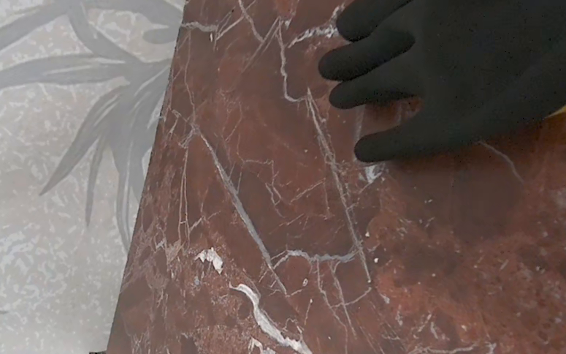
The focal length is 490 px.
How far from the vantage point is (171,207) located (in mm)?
514

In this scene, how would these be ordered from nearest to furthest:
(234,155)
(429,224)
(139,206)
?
(429,224), (234,155), (139,206)

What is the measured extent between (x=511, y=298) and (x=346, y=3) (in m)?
0.203

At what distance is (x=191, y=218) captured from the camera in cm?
47.3

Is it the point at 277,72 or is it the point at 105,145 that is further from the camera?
the point at 105,145

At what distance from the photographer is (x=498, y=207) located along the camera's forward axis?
22.6 centimetres

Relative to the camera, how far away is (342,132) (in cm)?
31.7

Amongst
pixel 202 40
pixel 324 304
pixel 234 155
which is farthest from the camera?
pixel 202 40

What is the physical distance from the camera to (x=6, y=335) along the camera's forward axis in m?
0.607

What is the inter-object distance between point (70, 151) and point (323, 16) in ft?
1.287

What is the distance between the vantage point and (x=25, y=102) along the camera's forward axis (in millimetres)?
568

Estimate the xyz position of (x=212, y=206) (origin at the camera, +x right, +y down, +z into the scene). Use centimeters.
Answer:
(-6.7, 2.6, 44.1)

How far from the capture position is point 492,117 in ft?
0.690

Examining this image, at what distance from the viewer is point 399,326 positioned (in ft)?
0.832

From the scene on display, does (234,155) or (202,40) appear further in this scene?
(202,40)

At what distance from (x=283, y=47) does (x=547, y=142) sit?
220 mm

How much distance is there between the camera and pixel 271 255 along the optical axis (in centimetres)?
35.4

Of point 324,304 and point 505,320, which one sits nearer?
point 505,320

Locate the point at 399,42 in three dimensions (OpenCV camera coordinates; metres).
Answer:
(0.054, -0.058, 0.255)

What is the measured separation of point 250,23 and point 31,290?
438 millimetres

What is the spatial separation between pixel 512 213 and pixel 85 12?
0.529 meters

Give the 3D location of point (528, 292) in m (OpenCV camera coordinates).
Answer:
(0.097, 0.044, 0.208)

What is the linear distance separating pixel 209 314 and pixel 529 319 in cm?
26.7
